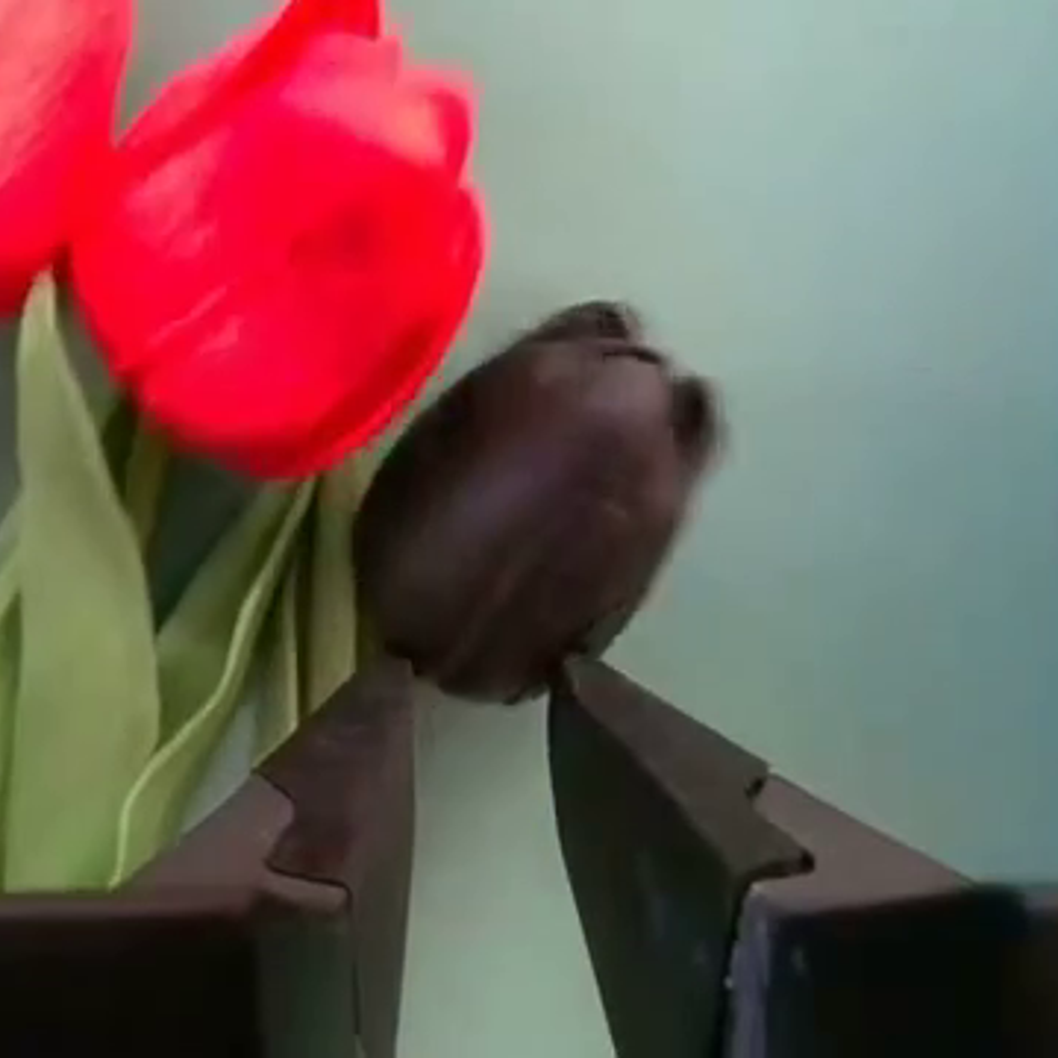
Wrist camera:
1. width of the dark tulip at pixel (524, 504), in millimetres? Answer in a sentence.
The real-world width of the dark tulip at pixel (524, 504) is close to 41 mm.
